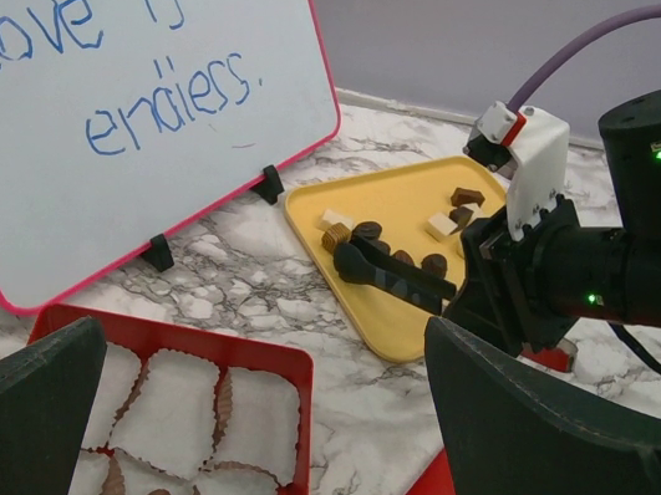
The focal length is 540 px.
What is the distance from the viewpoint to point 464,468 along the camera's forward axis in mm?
120

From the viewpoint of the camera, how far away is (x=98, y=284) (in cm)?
44.8

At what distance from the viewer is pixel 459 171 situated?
71.7 centimetres

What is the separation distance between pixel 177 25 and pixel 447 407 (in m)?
0.438

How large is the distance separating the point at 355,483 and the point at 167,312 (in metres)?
0.207

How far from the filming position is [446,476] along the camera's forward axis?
439 millimetres

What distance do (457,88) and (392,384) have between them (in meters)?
0.487

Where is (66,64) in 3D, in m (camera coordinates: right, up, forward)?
(-0.200, 0.139, 0.396)

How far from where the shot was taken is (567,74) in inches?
31.59

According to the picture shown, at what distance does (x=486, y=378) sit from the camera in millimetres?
108

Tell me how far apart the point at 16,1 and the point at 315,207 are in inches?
12.99

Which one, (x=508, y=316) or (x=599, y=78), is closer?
(x=508, y=316)

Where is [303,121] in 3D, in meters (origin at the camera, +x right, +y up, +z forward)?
(-0.031, 0.138, 0.593)

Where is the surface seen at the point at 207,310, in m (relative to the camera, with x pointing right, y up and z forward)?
(-0.109, -0.056, 0.467)

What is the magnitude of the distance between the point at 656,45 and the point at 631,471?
2.912ft

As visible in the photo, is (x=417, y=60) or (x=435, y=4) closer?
(x=435, y=4)

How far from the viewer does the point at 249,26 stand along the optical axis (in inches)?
20.68

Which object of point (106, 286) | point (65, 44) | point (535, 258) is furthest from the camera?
point (106, 286)

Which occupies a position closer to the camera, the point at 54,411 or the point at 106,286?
the point at 54,411

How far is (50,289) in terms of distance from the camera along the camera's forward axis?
398 millimetres

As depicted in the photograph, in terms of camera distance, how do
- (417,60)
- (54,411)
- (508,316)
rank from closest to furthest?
(54,411), (508,316), (417,60)

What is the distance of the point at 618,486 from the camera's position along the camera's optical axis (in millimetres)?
67

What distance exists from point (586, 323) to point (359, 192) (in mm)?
292
